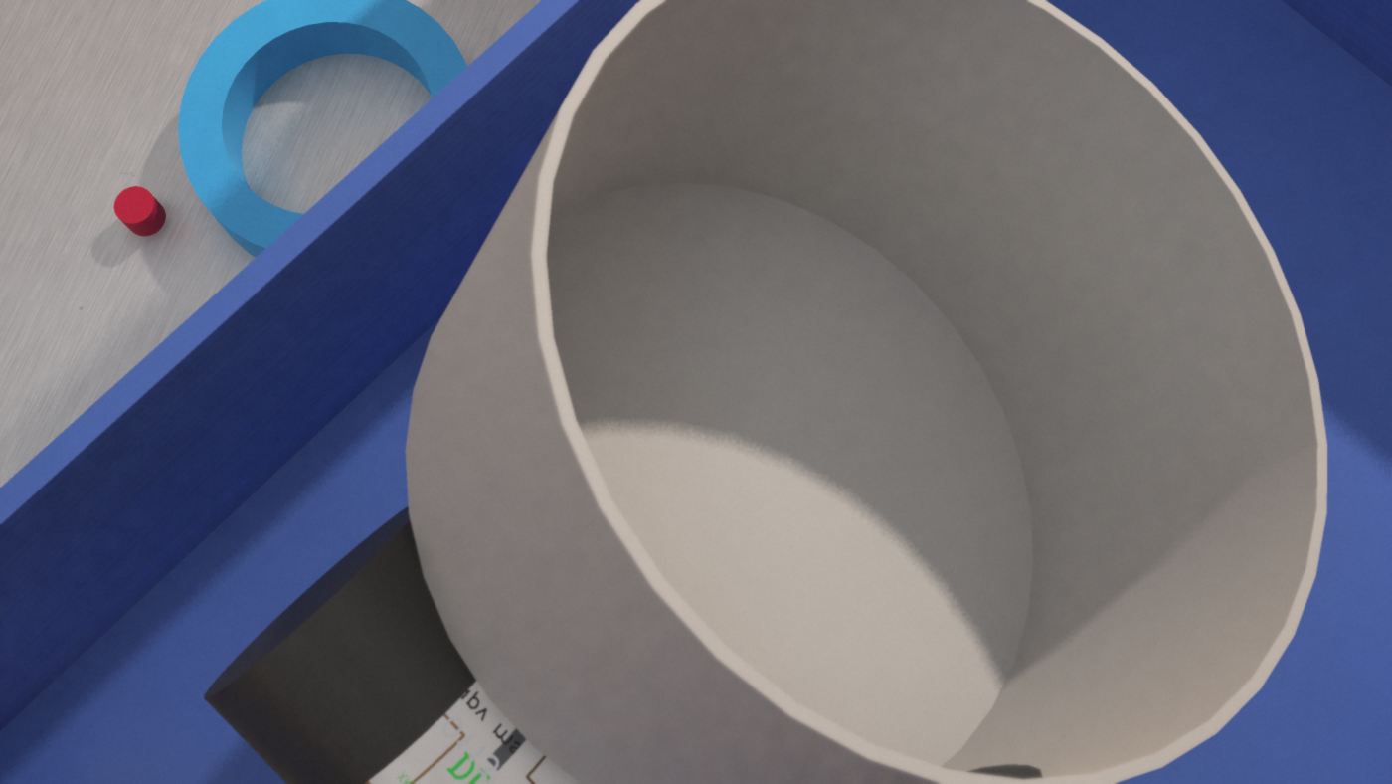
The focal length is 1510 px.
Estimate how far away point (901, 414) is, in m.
0.453
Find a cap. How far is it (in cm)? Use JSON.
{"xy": [139, 211], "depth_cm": 54.7}
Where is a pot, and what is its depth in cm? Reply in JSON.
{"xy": [868, 411], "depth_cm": 44.8}
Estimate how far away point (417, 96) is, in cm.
57.2
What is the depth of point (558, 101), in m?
0.489
